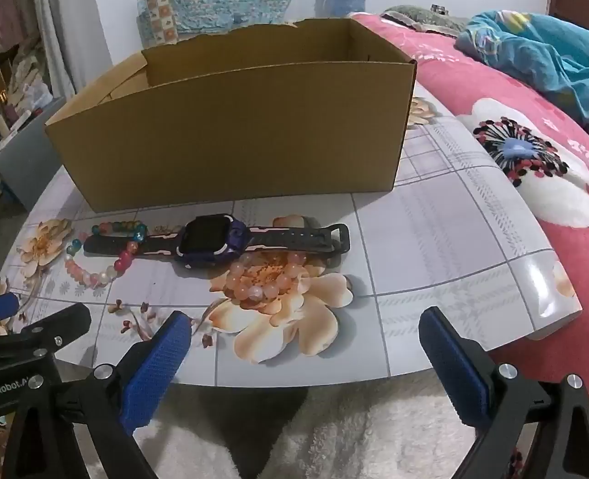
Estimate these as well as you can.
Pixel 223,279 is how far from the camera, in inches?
7.3 in or so.
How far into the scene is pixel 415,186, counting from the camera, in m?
Roughly 0.220 m.
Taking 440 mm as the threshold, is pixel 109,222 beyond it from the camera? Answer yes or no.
No
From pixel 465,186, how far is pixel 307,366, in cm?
~18.7 cm
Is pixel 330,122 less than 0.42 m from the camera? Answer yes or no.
Yes
